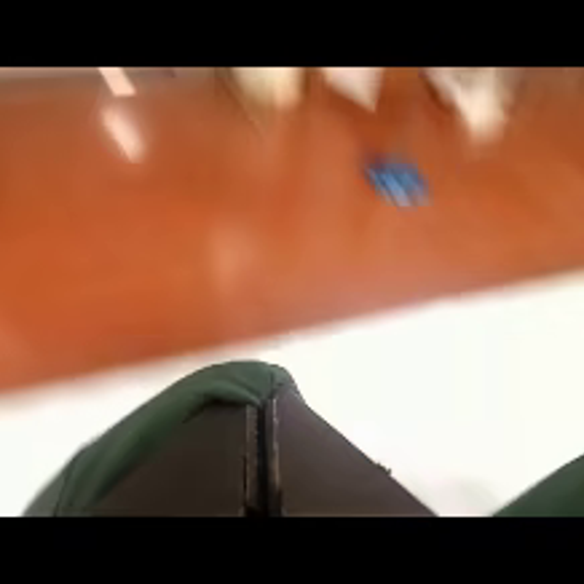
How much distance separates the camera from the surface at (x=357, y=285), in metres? roughly 0.972 m
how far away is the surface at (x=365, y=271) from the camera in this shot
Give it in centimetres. roughly 99.4 cm
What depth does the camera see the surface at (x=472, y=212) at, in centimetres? roughly 114.0 cm
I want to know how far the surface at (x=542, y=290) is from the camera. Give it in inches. roughly 40.2 in
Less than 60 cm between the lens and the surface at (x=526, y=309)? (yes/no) no
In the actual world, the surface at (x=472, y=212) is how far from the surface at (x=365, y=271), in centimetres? roughly 27.2 cm
